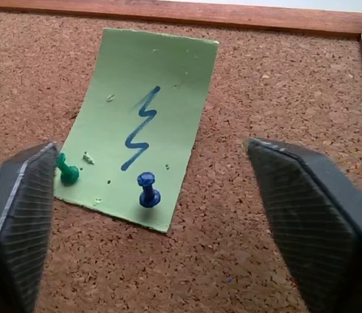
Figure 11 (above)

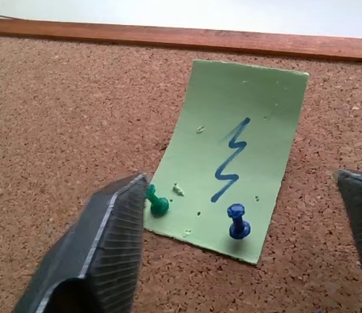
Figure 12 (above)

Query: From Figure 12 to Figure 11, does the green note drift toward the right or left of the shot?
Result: left
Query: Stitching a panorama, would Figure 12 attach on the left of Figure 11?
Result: yes
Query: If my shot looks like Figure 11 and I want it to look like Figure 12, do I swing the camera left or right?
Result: left
